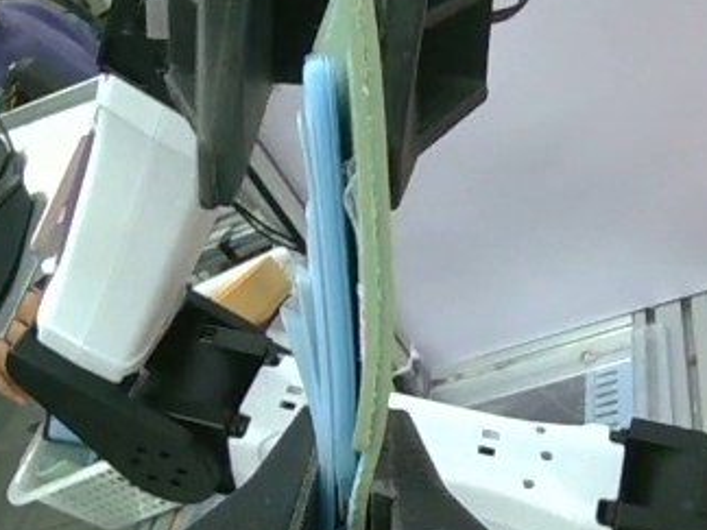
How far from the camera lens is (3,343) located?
0.504m

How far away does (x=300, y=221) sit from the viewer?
755 millimetres

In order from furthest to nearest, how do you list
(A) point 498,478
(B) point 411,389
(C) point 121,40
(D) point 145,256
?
(B) point 411,389 > (A) point 498,478 > (D) point 145,256 > (C) point 121,40

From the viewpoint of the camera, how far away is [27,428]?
11.054 feet

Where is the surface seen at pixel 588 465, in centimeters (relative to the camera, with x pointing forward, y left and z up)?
(44.7, -11.4, -9.8)

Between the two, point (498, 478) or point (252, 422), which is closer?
point (498, 478)

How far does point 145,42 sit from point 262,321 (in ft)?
1.967

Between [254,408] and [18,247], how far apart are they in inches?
6.82

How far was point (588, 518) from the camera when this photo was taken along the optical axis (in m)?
0.428

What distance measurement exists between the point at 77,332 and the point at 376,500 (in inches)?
14.30

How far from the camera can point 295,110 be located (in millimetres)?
699

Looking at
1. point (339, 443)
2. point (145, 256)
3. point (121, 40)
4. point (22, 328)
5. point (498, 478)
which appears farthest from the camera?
point (22, 328)

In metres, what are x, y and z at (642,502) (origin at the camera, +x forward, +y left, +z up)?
(0.432, -0.137, -0.112)

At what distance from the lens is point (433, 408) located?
47.7 cm

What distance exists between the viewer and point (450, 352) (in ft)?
2.734

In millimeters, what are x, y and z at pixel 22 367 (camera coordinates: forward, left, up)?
(456, 158, -50)

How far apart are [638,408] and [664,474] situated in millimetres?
255

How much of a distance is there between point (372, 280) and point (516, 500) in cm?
35.4

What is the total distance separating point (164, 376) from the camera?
47.8cm

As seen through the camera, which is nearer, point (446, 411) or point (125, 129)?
point (125, 129)

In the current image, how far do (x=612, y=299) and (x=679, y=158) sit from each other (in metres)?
0.141

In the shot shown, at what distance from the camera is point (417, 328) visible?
2.703ft
